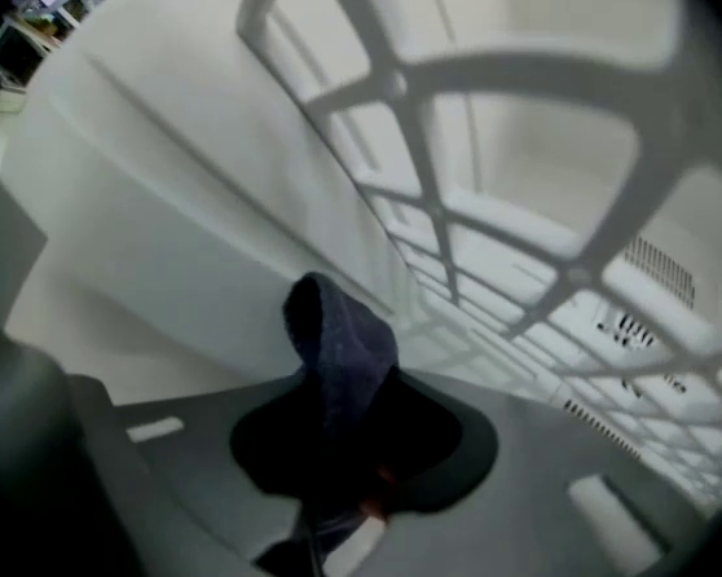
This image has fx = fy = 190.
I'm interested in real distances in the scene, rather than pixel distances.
Q: Could you work out the distance between the spot at column 439, row 308 and the spot at column 377, row 210? A rough figure will do. Spell it out.
A: Four inches
Q: which one closer to camera, the spot at column 246, row 360 or the spot at column 439, row 308?
A: The spot at column 246, row 360
Q: Is the gap between the camera and the spot at column 513, row 170 smaller than 2.1 inches? Reply YES or NO.
A: NO
Q: Which has the larger depth value, the spot at column 377, row 210 or the spot at column 423, row 265?
A: The spot at column 423, row 265
